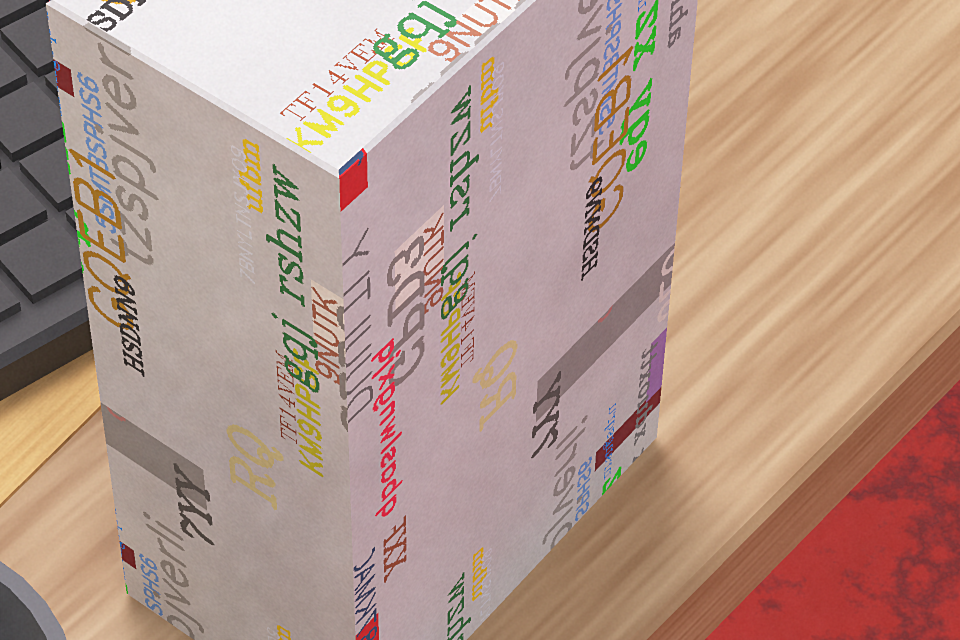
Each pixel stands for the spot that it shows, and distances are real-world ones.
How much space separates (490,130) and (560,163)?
0.033 metres

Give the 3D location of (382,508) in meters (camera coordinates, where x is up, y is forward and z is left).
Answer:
(-0.034, 0.544, 0.018)

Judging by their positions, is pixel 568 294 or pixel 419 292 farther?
pixel 568 294

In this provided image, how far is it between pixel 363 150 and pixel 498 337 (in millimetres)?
88

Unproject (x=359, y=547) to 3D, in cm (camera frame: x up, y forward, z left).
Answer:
(-4.1, 54.5, 2.2)

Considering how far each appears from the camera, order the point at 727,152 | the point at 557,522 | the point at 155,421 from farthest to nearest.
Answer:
1. the point at 727,152
2. the point at 557,522
3. the point at 155,421

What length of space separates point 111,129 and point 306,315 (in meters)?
0.045

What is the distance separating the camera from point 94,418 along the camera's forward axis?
0.650m

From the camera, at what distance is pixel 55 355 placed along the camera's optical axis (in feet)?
2.135

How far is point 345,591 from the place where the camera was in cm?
55.5

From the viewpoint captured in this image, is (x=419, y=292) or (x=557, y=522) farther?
(x=557, y=522)

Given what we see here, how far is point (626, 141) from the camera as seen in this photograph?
0.553m

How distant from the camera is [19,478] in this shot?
0.638 metres

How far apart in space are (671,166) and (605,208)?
2.3 cm

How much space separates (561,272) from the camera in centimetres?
55.8

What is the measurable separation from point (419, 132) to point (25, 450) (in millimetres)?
192

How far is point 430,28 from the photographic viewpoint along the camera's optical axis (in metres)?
0.487

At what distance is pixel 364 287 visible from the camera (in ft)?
1.617

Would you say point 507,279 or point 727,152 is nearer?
point 507,279

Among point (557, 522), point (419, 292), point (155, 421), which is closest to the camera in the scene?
point (419, 292)

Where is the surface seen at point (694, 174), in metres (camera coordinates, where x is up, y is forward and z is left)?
(0.034, 0.698, -0.050)

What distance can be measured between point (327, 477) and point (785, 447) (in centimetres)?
14.8

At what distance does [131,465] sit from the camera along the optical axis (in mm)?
580
